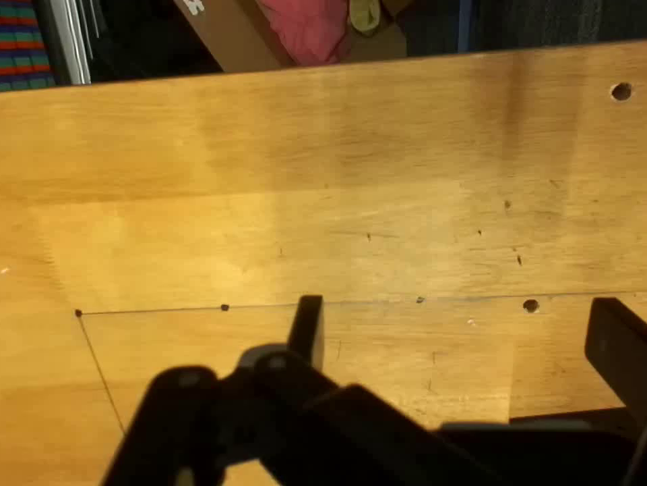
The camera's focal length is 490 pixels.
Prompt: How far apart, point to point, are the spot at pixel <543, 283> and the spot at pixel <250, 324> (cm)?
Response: About 19.0 cm, straight-line.

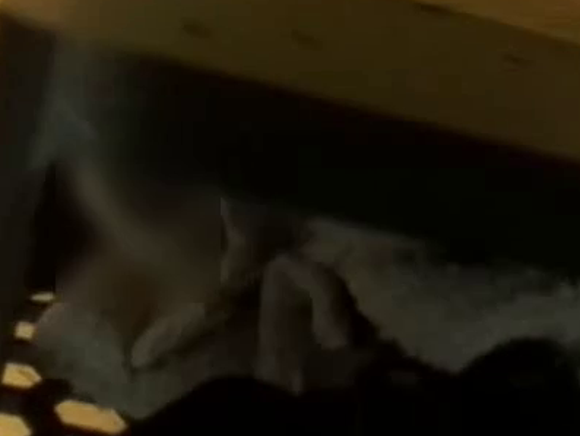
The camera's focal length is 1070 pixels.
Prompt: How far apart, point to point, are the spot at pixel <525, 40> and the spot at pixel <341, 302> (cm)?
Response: About 7.5 cm, straight-line.

